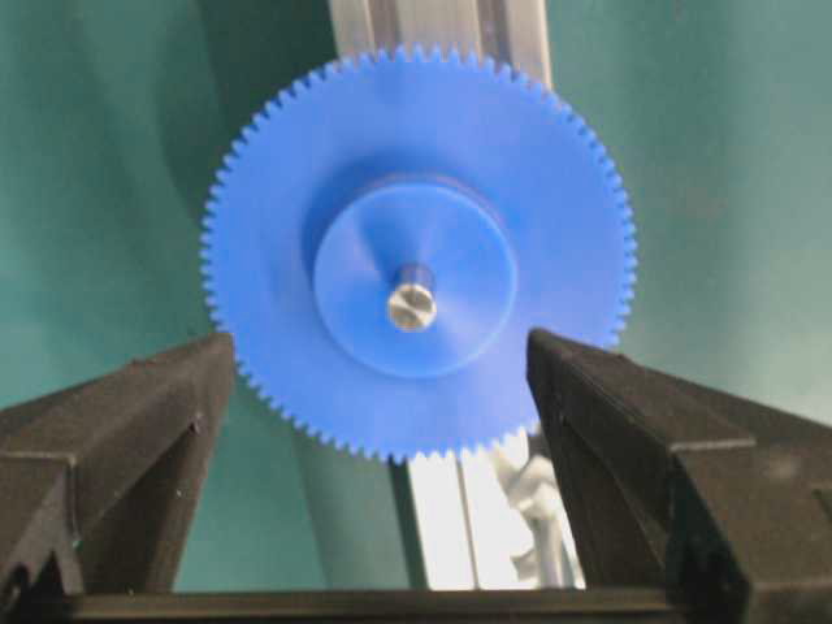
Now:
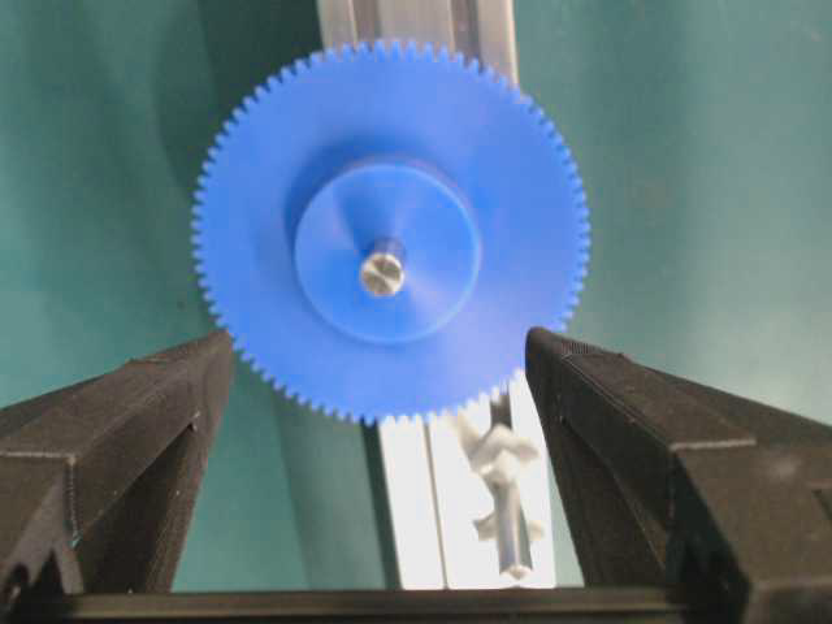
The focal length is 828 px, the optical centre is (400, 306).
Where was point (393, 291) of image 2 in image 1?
[424, 325]
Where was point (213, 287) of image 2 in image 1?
[225, 320]
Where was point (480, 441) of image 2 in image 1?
[517, 475]
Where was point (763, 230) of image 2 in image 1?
[820, 239]
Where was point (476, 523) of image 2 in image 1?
[514, 560]
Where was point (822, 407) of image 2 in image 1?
out of view
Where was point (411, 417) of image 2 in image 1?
[443, 454]
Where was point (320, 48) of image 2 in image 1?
[336, 57]
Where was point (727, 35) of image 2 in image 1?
[779, 28]
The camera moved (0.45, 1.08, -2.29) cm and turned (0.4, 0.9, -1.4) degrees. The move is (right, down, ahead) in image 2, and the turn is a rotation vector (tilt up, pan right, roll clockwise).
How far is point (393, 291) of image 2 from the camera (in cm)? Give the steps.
Match in image 1: (424, 325)
Lens distortion: small
Without the rotation = (424, 325) rotated by (-0.4, -0.9, 1.4) degrees = (410, 331)
Shift in y = 331 - 291 = 40 px
Pixels from centre = 331 - 306 = 25 px
Depth = (focal length × move down - pixels from centre × move ahead) / shift = (828 × 1.08 - 25 × (-2.29)) / 40 = (894.24 - (-57.25)) / 40 = 951.49 / 40 = 23.8 cm
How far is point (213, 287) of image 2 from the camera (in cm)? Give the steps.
Match in image 1: (225, 320)
Lens distortion: small
Without the rotation = (225, 320) rotated by (-0.4, -0.9, 1.4) degrees = (211, 321)
Shift in y = 321 - 287 = 34 px
Pixels from centre = 321 - 306 = 15 px
Depth = (focal length × move down - pixels from centre × move ahead) / shift = (828 × 1.08 - 15 × (-2.29)) / 34 = (894.24 - (-34.35)) / 34 = 928.59 / 34 = 27.3 cm
